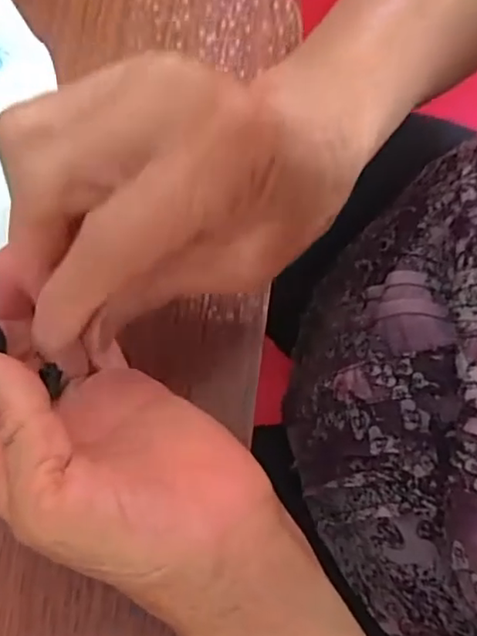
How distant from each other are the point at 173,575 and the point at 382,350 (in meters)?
0.183

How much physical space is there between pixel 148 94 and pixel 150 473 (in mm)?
108

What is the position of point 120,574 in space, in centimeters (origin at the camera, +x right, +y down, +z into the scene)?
(-3.4, 7.5, 15.5)

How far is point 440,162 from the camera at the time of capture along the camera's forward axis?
14.43 inches

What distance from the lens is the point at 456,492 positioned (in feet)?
0.789

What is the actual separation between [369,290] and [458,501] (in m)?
0.131

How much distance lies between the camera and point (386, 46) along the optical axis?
0.241 meters

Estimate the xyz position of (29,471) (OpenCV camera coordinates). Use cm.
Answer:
(-6.2, 4.6, 15.7)

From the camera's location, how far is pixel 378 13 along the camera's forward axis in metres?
0.253

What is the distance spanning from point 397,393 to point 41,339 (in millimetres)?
186

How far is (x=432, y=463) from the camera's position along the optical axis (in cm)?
28.4

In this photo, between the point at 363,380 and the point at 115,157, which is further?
the point at 363,380

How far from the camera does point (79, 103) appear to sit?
17.1cm

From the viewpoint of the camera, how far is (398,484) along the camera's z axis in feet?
0.954

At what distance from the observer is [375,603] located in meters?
0.319

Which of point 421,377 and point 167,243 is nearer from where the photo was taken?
point 167,243

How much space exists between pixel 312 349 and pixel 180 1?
20.4cm

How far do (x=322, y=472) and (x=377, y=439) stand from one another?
0.045 metres

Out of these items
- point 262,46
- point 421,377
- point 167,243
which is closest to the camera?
point 167,243

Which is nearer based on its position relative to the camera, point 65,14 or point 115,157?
point 115,157

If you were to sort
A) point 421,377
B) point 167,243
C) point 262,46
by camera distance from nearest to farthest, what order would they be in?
point 167,243, point 421,377, point 262,46

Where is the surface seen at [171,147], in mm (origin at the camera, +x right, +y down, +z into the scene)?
(-19, -43, 160)

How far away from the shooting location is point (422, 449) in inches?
11.31
